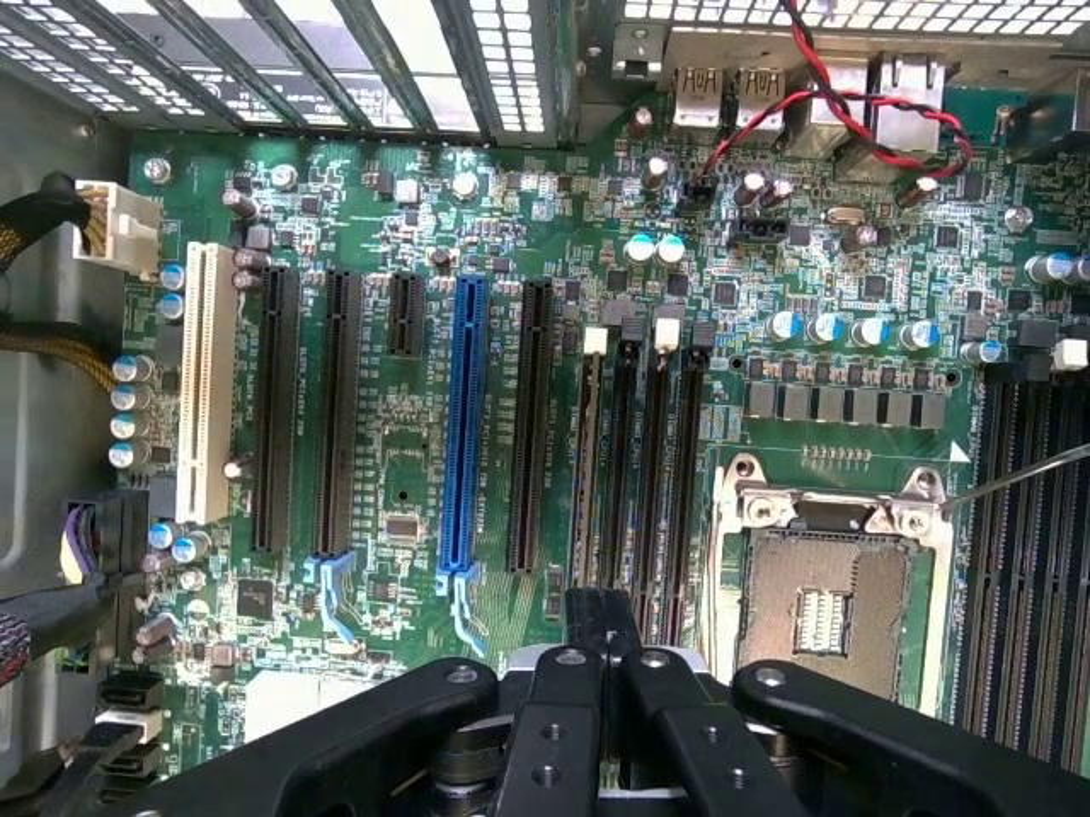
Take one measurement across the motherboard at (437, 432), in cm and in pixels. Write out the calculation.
Real size ≈ 27.6 cm
Edges: (110, 456), (985, 394)
Apparent size = sqrt((985 - 110)^2 + (456 - 394)^2) = 877 px
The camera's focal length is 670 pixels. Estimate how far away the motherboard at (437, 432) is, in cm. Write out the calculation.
Depth = focal length * real size / apparent size = 670 * 27.6 / 877 = 21.1 cm
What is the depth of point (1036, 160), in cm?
20.1
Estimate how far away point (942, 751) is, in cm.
8.3
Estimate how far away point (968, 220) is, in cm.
20.5
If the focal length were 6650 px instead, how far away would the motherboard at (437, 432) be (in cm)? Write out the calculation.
Depth = focal length * real size / apparent size = 6650 * 27.6 / 877 = 209.3 cm
